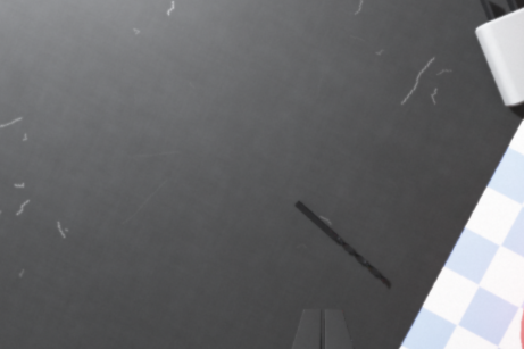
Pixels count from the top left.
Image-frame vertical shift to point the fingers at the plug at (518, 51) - up
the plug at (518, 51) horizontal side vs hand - right
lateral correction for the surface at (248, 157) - 0.042 meters left
